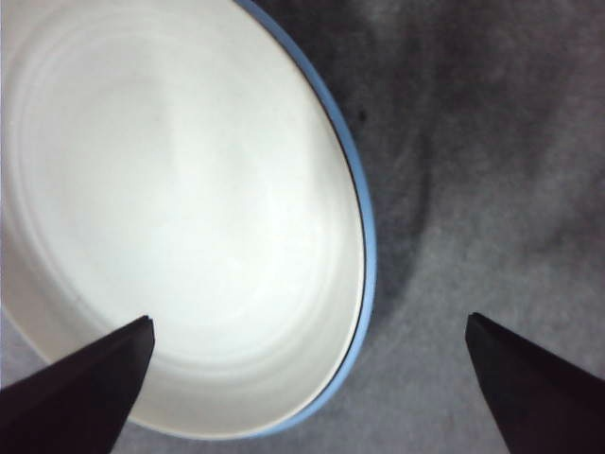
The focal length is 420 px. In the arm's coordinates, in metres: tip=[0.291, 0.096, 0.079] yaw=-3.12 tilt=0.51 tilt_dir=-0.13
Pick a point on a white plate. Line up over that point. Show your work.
White plate: at (170, 208)
Going straight down, the gripper lands at: (353, 290)
Gap right in the picture ~ -0.104 m
Gap up in the picture ~ 0.011 m
Picture right, in the arm's axes = (cos(yaw), sin(yaw)) = (cos(-3.12), sin(-3.12)) = (-1.000, -0.022)
Picture up, in the arm's axes = (-sin(yaw), cos(yaw)) = (0.022, -1.000)
Move = gap right * picture right + gap up * picture up = -0.104 * (-1.000, -0.022) + 0.011 * (0.022, -1.000) = (0.104, -0.009) m
Target = tip + move = (0.291, 0.096) + (0.104, -0.009) = (0.395, 0.087) m
Distance to move = sqrt(0.104**2 + (-0.009)**2) = 0.104 m
Lined up already (within 0.02 m)? 0.104 >= 0.02, so no
